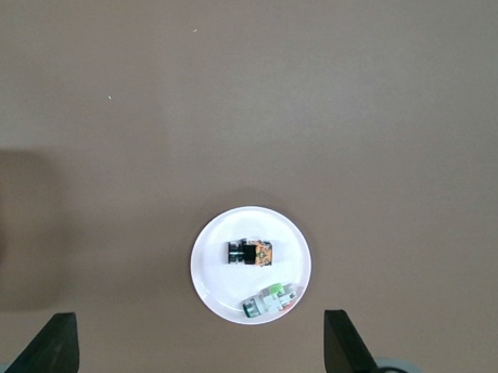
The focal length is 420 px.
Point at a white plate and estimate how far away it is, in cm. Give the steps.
Pixel: (221, 284)
Edge pixels: (191, 265), (310, 265)
Apparent span = 310 − 191 = 119 px
True span ≈ 18.5 cm
Depth = focal length × true span / apparent span = 420 × 18.5 / 119 = 65.3 cm
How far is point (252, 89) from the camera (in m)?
0.65
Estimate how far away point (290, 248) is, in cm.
65.6
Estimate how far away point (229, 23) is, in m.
0.65
